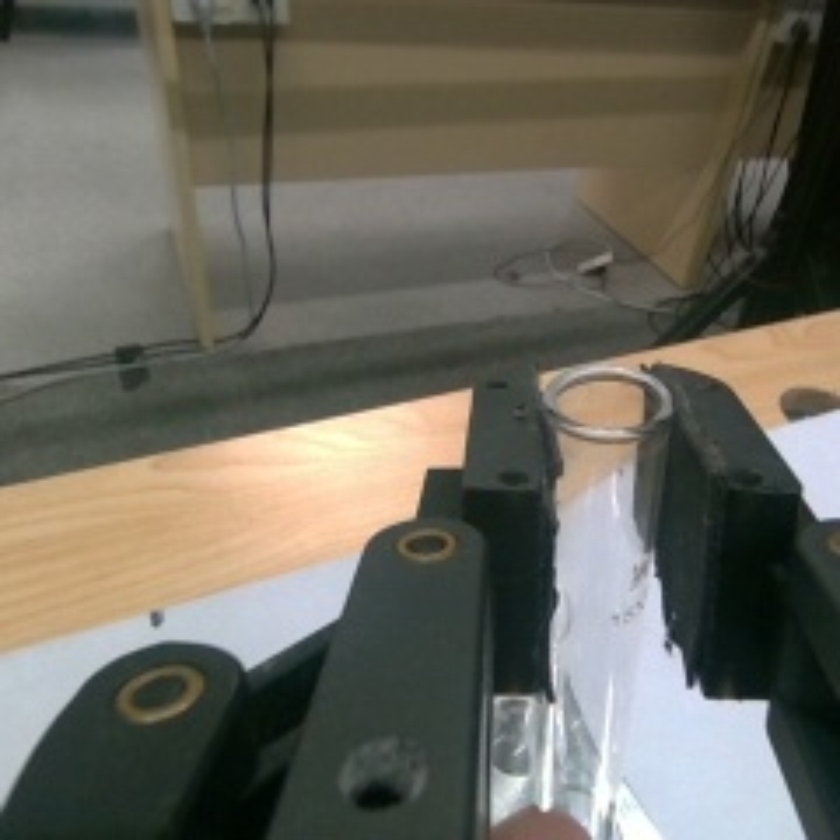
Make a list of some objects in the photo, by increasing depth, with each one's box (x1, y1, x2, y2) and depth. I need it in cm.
- wooden desk: [136, 0, 816, 340], 161.3 cm
- black cable: [724, 63, 791, 252], 184.0 cm

